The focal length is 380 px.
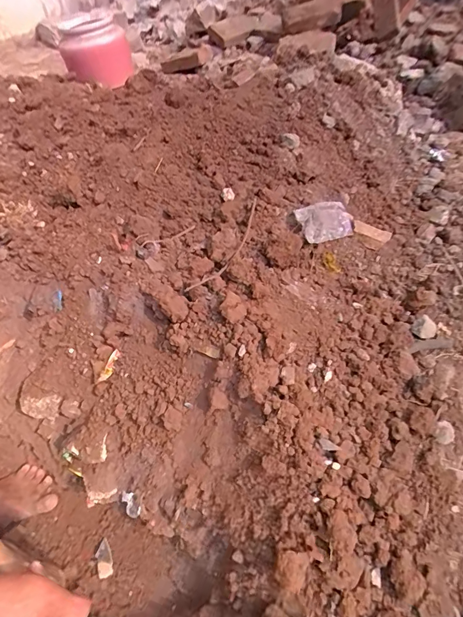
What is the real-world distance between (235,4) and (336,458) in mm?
1814

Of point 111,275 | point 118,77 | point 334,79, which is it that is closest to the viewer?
point 111,275

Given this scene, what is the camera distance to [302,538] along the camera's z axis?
20.17 inches

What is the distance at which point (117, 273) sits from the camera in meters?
0.66

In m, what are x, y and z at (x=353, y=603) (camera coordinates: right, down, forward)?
(0.154, 0.372, 0.485)

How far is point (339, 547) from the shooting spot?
0.49 metres

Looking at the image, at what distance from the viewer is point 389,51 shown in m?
1.35

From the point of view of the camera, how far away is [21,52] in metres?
1.89

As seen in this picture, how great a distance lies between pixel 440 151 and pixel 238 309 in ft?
3.16

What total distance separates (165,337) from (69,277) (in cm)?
24.0

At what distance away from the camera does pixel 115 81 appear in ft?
4.93

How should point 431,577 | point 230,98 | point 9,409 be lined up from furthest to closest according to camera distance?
point 230,98
point 9,409
point 431,577

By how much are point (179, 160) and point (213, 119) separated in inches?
5.35

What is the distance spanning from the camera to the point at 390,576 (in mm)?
496

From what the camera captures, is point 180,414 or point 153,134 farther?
point 153,134

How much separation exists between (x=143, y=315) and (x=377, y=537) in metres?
0.48

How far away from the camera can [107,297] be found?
2.168 feet

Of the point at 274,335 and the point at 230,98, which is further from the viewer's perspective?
the point at 230,98

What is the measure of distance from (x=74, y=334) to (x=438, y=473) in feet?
2.08

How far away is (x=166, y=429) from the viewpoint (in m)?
0.60

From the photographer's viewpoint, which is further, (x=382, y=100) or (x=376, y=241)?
(x=382, y=100)

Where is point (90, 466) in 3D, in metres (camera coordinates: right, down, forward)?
(-0.241, 0.270, 0.655)

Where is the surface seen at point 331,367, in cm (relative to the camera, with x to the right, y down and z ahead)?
(16.0, 9.5, 61.3)
